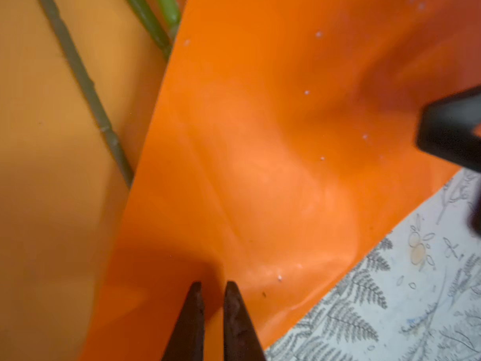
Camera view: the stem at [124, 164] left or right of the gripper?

Left.

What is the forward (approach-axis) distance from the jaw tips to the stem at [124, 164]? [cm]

About 2.0 cm.

